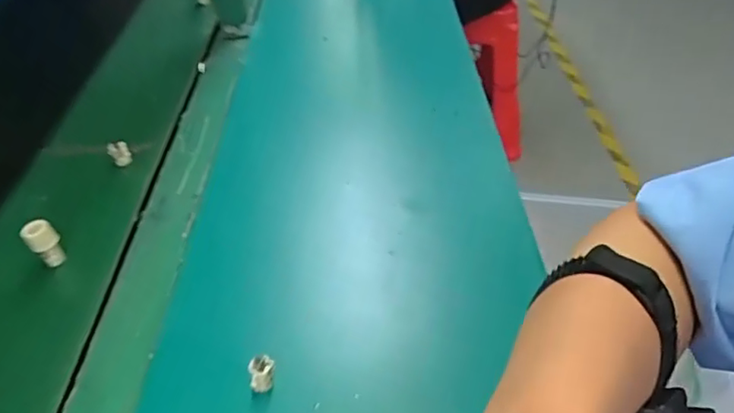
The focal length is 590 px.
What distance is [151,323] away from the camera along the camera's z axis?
45.1 centimetres

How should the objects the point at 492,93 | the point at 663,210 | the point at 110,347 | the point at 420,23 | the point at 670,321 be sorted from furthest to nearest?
the point at 492,93, the point at 420,23, the point at 110,347, the point at 663,210, the point at 670,321

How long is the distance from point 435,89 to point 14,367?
52.4 cm

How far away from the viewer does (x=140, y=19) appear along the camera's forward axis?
970mm

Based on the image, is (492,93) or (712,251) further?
(492,93)

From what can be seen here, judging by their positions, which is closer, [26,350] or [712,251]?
[712,251]

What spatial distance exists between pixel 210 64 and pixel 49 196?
289mm

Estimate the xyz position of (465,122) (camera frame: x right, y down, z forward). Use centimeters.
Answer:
(10.9, -9.3, 65.2)

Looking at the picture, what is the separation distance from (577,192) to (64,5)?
1.665m

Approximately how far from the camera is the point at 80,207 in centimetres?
60.5

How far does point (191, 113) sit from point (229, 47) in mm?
188

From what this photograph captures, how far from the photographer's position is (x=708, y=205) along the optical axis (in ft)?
1.001

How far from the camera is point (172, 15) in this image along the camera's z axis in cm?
97.5

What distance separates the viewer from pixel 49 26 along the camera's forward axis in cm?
112.2

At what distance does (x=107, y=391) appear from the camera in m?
0.410

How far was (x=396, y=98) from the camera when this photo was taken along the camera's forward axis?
0.696 meters

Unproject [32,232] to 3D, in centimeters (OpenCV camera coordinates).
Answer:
(-27.9, 2.2, 48.9)

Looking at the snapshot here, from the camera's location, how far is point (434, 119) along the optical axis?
26.49 inches

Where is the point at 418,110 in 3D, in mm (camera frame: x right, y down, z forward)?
(59, -111, 679)

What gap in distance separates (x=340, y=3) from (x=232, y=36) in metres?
0.237

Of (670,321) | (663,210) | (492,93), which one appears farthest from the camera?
(492,93)

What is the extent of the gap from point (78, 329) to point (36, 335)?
0.127ft

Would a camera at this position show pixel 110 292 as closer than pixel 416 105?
Yes
